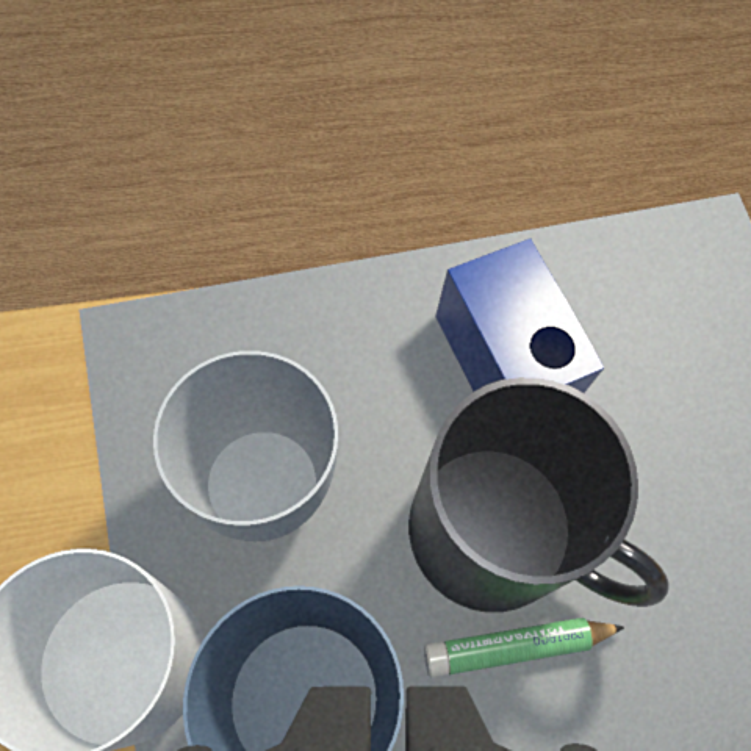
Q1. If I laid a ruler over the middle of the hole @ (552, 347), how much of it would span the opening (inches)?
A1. 1.0 in

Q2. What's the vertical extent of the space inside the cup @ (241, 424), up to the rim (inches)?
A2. 3.4 in

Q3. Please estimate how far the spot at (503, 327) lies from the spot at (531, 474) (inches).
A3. 3.4 in

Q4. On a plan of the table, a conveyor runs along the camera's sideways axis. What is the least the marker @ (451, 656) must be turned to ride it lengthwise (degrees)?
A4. 8°

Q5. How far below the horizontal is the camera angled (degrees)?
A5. 69°

